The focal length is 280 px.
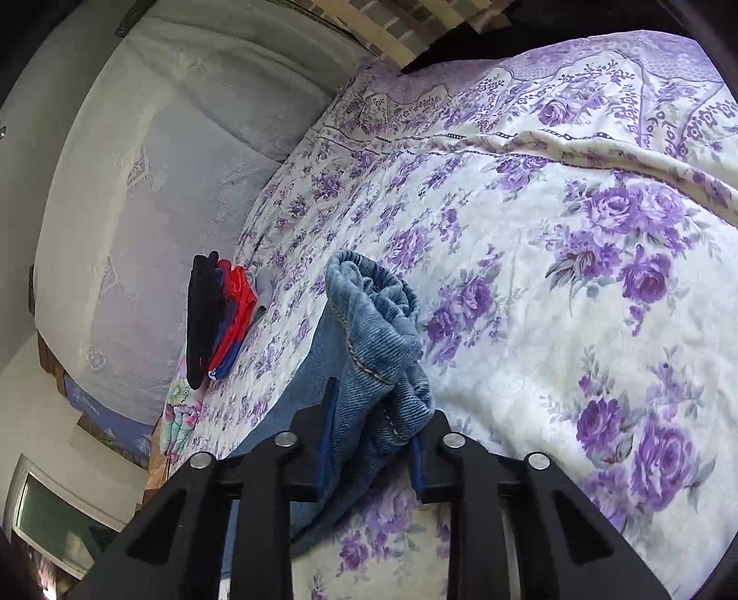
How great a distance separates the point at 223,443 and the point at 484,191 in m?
0.477

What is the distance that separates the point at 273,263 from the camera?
2.312 ft

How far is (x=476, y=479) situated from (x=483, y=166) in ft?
0.672

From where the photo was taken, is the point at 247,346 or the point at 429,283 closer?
the point at 429,283

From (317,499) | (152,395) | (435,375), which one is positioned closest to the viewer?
(317,499)

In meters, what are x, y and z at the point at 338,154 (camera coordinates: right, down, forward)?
(-0.075, -0.374, 0.585)

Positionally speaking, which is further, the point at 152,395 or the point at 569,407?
the point at 152,395

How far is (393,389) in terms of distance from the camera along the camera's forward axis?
9.0 cm

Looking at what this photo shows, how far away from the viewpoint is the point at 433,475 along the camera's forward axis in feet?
0.218

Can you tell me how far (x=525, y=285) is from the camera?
0.338 ft

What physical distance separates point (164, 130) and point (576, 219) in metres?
1.030

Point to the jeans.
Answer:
[369, 300]

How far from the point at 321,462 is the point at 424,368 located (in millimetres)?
73

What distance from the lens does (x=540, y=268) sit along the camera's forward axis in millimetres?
100

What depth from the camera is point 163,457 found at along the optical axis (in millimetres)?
798

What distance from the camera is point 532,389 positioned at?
0.263 ft

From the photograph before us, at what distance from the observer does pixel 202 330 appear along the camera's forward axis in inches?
20.61

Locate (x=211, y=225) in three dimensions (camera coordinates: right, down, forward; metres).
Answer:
(-0.509, -0.289, 0.772)
